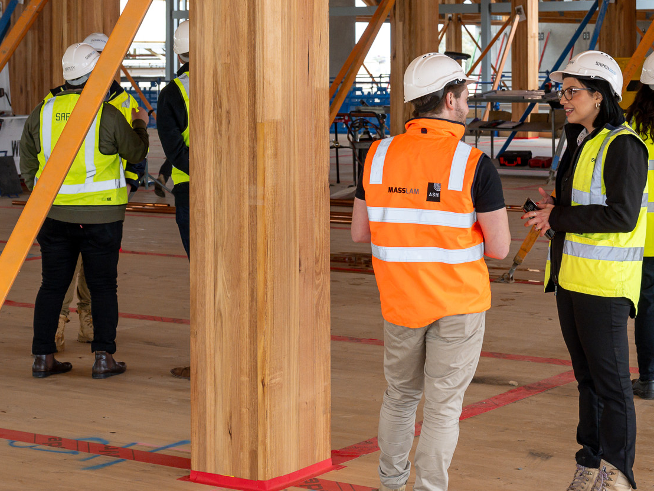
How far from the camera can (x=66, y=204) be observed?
674cm

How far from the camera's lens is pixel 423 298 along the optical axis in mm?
4284

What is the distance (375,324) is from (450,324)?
400 cm

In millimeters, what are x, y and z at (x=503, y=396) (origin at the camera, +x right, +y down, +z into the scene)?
(838, 714, 6354)

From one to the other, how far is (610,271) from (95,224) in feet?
10.3

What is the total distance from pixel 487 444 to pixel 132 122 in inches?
107

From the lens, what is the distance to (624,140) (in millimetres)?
4540

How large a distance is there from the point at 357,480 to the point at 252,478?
404mm

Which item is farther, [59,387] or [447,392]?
[59,387]

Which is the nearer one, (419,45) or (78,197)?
(78,197)

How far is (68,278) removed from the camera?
7060 mm

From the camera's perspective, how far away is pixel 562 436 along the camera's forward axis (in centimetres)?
565

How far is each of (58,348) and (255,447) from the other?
3.13 m

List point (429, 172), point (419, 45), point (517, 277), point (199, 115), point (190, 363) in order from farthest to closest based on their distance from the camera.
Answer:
point (419, 45) > point (517, 277) > point (190, 363) > point (199, 115) > point (429, 172)

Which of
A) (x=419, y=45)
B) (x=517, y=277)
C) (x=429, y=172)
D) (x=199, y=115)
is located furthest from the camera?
(x=419, y=45)

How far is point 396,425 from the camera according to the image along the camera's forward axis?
4516mm

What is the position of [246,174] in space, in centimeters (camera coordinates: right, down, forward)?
(-29, -26, 485)

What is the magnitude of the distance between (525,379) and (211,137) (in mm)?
2490

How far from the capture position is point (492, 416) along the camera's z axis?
5.98 meters

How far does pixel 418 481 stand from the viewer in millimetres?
4375

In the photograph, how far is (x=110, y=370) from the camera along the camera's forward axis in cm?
698

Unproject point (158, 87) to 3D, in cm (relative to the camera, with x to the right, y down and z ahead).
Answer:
(-437, -411, 3468)
